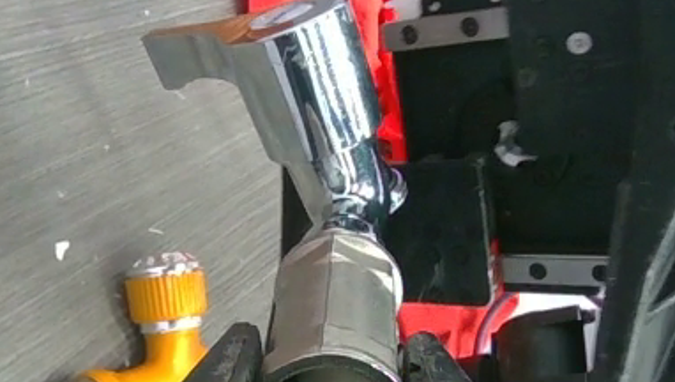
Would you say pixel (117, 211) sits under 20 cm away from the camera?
no

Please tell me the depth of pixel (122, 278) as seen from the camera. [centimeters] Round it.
Pixel (122, 278) lies at roughly 38 cm from the camera.

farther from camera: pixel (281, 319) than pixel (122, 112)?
no

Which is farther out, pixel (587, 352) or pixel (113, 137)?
Between pixel (587, 352) and pixel (113, 137), the one lying at greater depth is pixel (587, 352).

